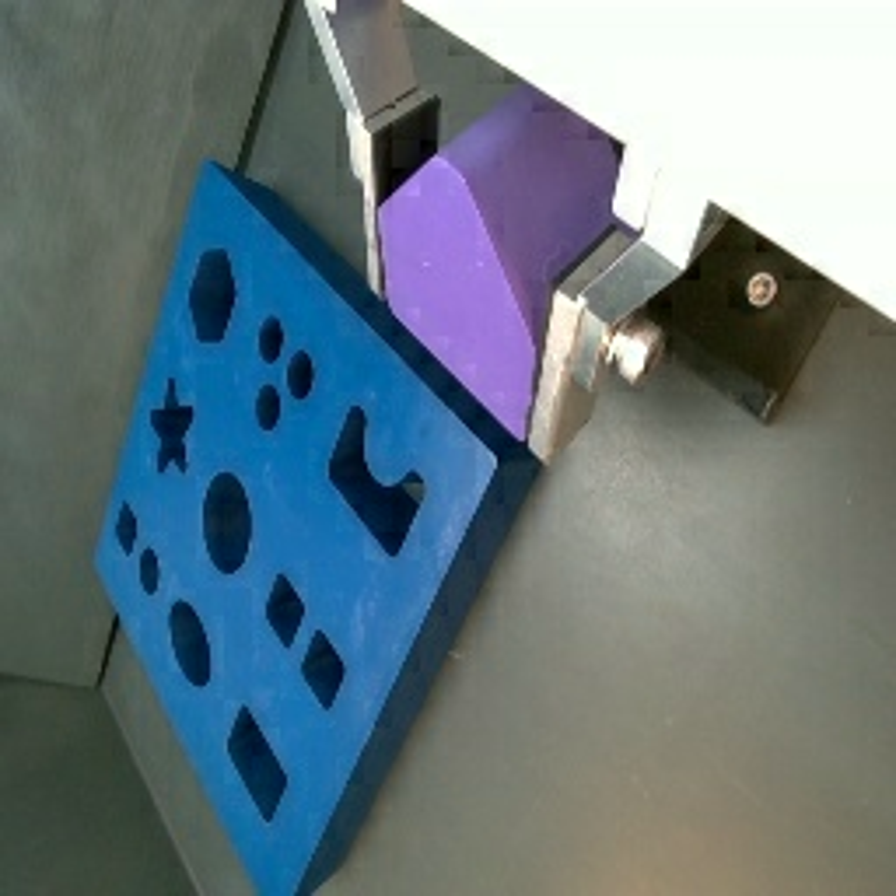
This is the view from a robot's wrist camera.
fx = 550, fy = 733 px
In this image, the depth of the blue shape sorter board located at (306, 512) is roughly 27 cm.
